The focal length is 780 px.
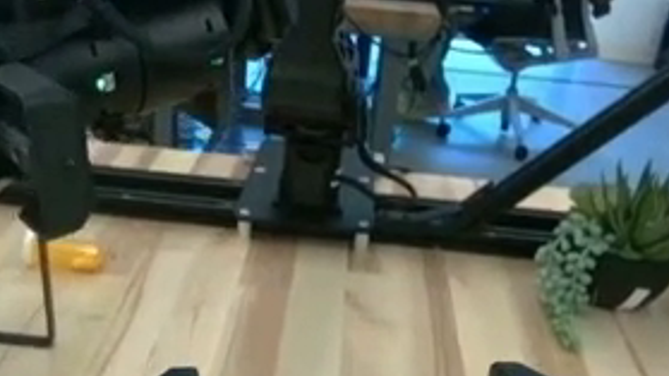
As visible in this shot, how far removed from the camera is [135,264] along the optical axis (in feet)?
2.121

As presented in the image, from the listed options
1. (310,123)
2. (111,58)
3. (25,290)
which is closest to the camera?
(111,58)

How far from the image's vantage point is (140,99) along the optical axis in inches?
13.11

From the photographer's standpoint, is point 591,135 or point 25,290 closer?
point 25,290

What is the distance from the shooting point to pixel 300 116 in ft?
2.202

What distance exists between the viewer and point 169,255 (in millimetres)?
667

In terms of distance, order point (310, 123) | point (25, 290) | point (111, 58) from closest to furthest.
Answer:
point (111, 58), point (25, 290), point (310, 123)

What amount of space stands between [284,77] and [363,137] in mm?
102

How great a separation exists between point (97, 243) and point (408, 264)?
0.278 metres

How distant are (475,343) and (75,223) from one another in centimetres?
39.3

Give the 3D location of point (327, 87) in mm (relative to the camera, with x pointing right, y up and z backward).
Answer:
(-8, 81, -654)

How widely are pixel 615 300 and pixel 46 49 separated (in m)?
0.507

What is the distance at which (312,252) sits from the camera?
69.9cm

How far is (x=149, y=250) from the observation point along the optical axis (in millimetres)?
672

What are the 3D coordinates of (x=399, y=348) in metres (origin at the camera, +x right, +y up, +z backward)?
(0.047, -0.119, -0.572)

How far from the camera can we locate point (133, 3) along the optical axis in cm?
33.2

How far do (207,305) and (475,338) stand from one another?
208 mm

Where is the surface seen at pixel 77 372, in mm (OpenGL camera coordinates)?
(-173, -124, -501)

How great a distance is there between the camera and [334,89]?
2.148 feet

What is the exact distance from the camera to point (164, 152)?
87.4 centimetres

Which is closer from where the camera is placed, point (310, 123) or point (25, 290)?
point (25, 290)

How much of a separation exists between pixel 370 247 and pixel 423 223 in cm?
5.5

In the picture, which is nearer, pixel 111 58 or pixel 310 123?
pixel 111 58
